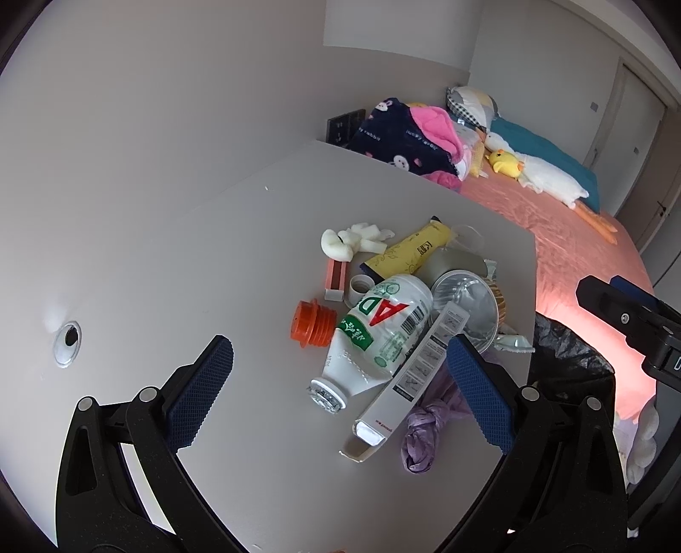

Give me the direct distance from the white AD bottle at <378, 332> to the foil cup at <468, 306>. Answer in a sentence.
The distance separating the white AD bottle at <378, 332> and the foil cup at <468, 306> is roughly 9.2 cm.
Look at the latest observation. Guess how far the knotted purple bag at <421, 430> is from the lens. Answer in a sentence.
The knotted purple bag at <421, 430> appears at a camera distance of 17.6 cm.
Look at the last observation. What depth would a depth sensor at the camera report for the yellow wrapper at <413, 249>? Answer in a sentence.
The yellow wrapper at <413, 249> lies at roughly 30.1 cm from the camera.
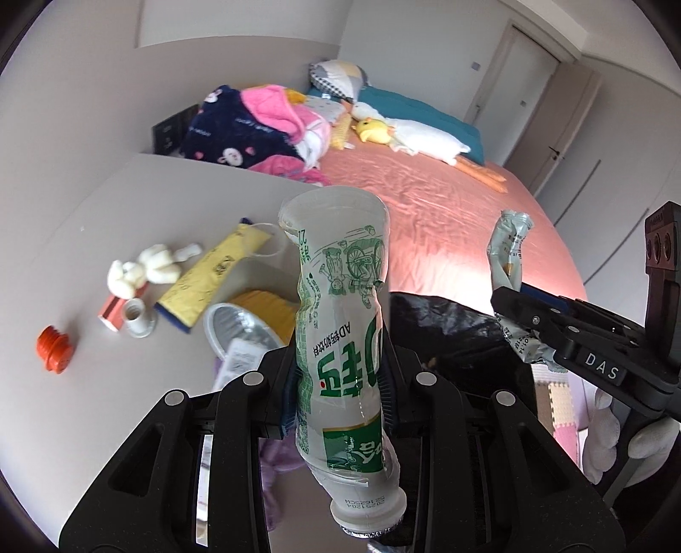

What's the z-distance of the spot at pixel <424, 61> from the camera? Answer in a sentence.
In camera coordinates, the spot at pixel <424, 61> has a depth of 197.5 cm.
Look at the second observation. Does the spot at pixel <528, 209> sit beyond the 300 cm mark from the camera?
No
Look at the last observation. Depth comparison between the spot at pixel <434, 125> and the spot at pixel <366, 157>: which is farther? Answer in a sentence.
Between the spot at pixel <434, 125> and the spot at pixel <366, 157>, the more distant from the lens is the spot at pixel <434, 125>.
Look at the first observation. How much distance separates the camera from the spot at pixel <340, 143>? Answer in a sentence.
The z-distance from the camera to the spot at pixel <340, 143> is 61.1 cm.
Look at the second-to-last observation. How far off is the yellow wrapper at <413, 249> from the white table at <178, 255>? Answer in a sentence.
Taking depth into account, the white table at <178, 255> and the yellow wrapper at <413, 249> are 28.9 cm apart.
